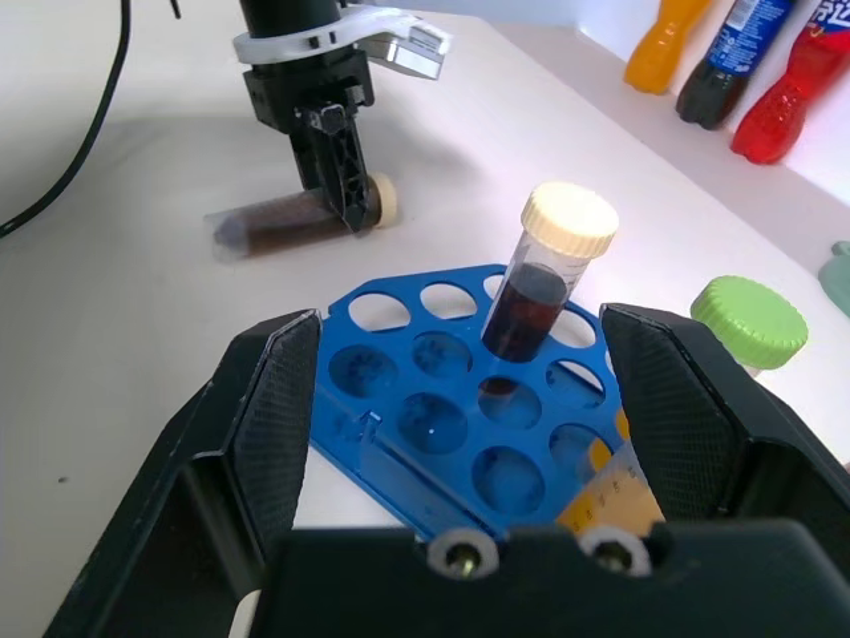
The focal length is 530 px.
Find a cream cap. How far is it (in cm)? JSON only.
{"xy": [567, 218], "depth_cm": 18.2}
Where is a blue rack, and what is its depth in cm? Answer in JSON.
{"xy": [453, 455], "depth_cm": 19.5}
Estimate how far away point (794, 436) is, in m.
0.06
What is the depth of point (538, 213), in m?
0.19
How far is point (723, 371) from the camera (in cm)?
7.0
